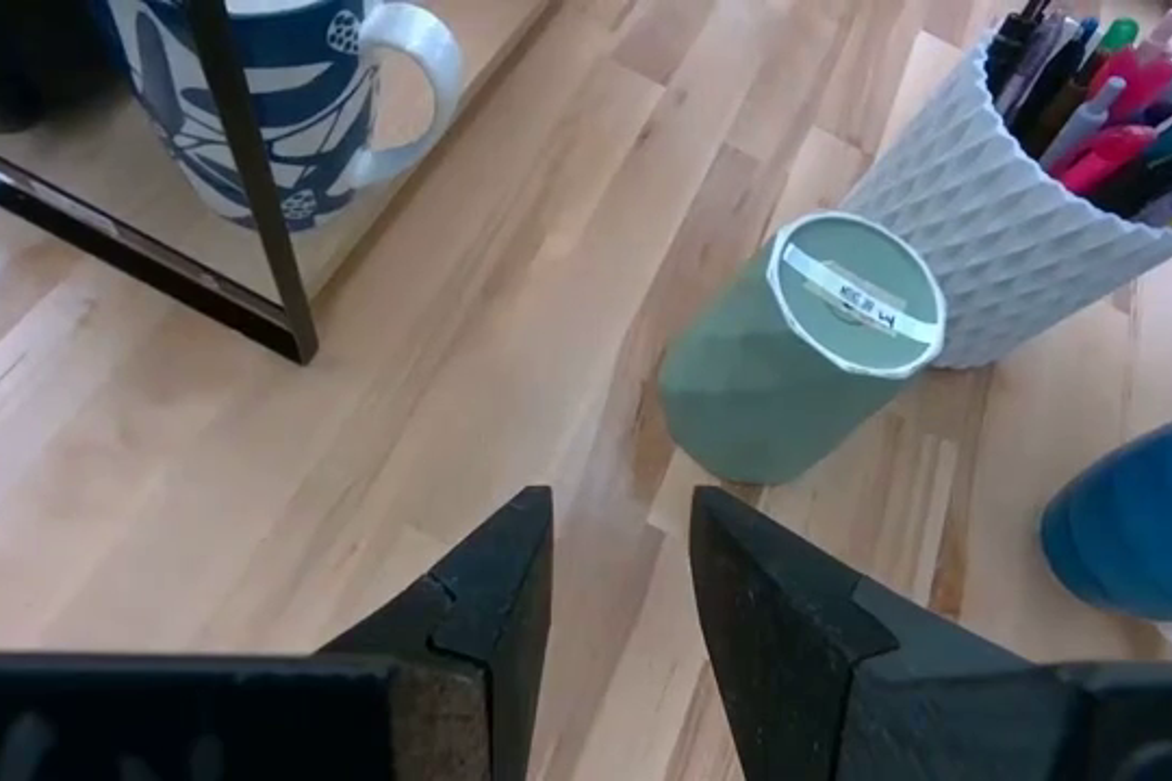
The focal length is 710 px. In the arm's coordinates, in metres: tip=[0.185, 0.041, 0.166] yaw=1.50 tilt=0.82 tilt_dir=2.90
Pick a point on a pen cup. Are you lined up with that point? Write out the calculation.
Pen cup: at (1027, 252)
Going straight down, the gripper lands at: (507, 651)
Gap right in the image ≈ 0.195 m
Gap up in the image ≈ 0.146 m
Image right, in the arm's axes = (cos(yaw), sin(yaw)) = (cos(1.50), sin(1.50)) = (0.071, 0.997)
Image up, in the arm's axes = (-sin(yaw), cos(yaw)) = (-0.997, 0.071)
Move = gap right * image right + gap up * image up = 0.195 * (0.071, 0.997) + 0.146 * (-0.997, 0.071) = (-0.132, 0.205) m
Target = tip + move = (0.185, 0.041) + (-0.132, 0.205) = (0.053, 0.246) m
Length of the move = sqrt((-0.132)^2 + 0.205^2) = 0.244 m
Lined up (within 0.02 m)? 0.244 >= 0.02, so no
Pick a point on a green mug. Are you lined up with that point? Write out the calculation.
Green mug: at (814, 337)
Going straight down, the gripper lands at: (507, 651)
Gap right in the image ≈ 0.094 m
Gap up in the image ≈ 0.097 m
Image right, in the arm's axes = (cos(yaw), sin(yaw)) = (cos(1.50), sin(1.50)) = (0.071, 0.997)
Image up, in the arm's axes = (-sin(yaw), cos(yaw)) = (-0.997, 0.071)
Move = gap right * image right + gap up * image up = 0.094 * (0.071, 0.997) + 0.097 * (-0.997, 0.071) = (-0.090, 0.101) m
Target = tip + move = (0.185, 0.041) + (-0.090, 0.101) = (0.095, 0.142) m
Length of the move = sqrt((-0.090)^2 + 0.101^2) = 0.135 m
Lined up (within 0.02 m)? 0.135 >= 0.02, so no
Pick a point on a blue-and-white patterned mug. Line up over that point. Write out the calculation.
Blue-and-white patterned mug: at (309, 42)
Going straight down, the gripper lands at: (507, 651)
Gap right in the image ≈ -0.076 m
Gap up in the image ≈ 0.139 m
Image right, in the arm's axes = (cos(yaw), sin(yaw)) = (cos(1.50), sin(1.50)) = (0.071, 0.997)
Image up, in the arm's axes = (-sin(yaw), cos(yaw)) = (-0.997, 0.071)
Move = gap right * image right + gap up * image up = -0.076 * (0.071, 0.997) + 0.139 * (-0.997, 0.071) = (-0.144, -0.066) m
Target = tip + move = (0.185, 0.041) + (-0.144, -0.066) = (0.041, -0.025) m
Length of the move = sqrt((-0.144)^2 + (-0.066)^2) = 0.158 m
Lined up before moving (within 0.02 m)? 0.158 >= 0.02, so no
